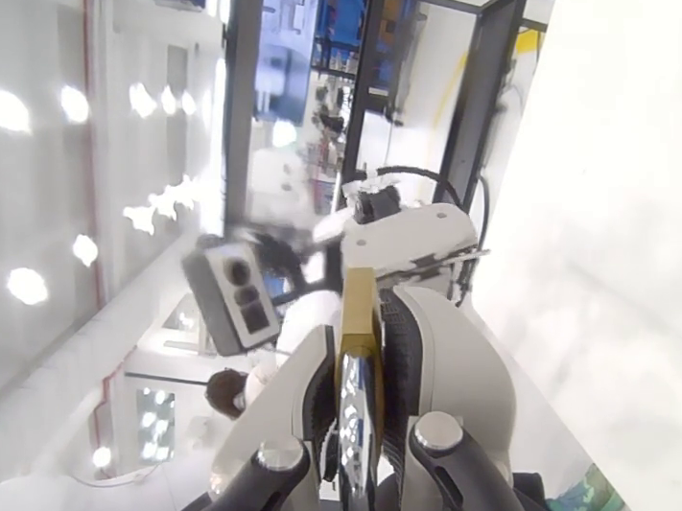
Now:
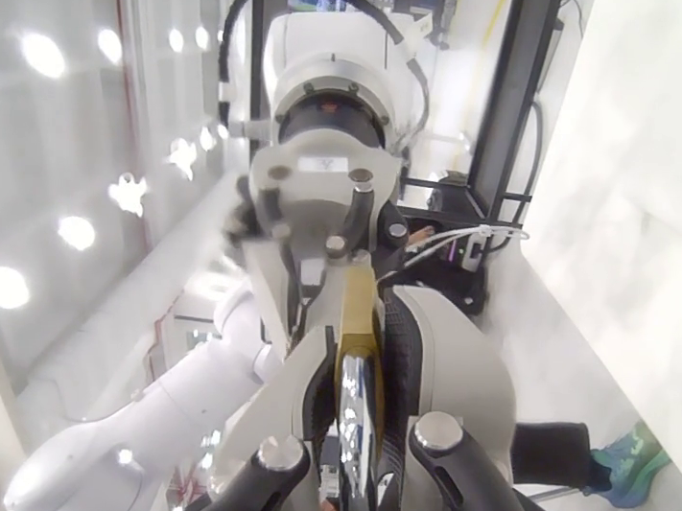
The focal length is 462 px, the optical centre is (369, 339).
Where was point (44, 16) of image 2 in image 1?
[11, 75]
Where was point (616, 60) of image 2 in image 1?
[549, 141]
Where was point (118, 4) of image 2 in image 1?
[86, 68]
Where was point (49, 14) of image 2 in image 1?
[15, 73]
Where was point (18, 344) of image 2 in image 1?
out of view
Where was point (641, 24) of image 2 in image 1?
[568, 112]
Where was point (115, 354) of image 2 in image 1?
[58, 412]
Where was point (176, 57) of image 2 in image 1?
[141, 120]
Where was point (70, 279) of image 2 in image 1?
[15, 334]
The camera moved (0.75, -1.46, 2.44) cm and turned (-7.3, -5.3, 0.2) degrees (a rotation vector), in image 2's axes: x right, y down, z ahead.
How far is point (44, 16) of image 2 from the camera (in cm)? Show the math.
In image 1: (11, 75)
Lens distortion: too large to triangulate
Depth by eye ≈ 349.9 cm
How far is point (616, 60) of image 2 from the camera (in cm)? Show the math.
In image 1: (549, 141)
Lens distortion: too large to triangulate
Depth by eye ≈ 37.0 cm
